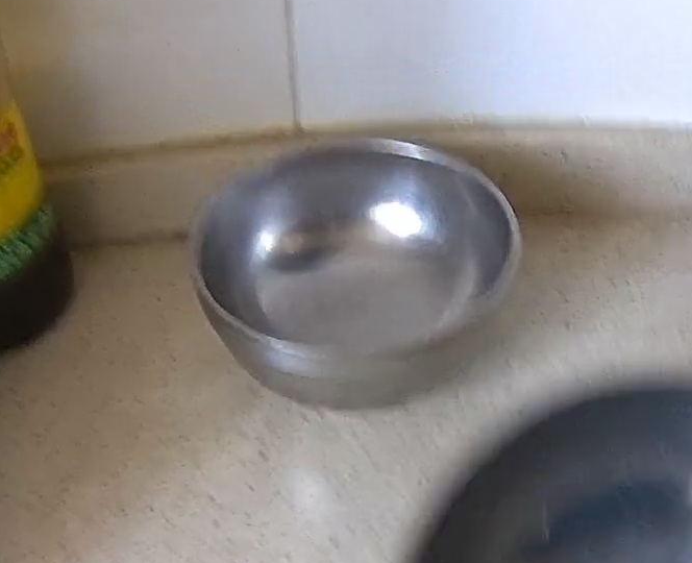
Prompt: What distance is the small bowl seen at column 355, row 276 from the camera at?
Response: 291 mm.

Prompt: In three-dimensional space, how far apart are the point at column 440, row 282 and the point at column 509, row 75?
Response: 108 mm.

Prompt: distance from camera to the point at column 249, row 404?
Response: 286 mm.

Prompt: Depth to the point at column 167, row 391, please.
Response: 293 mm.

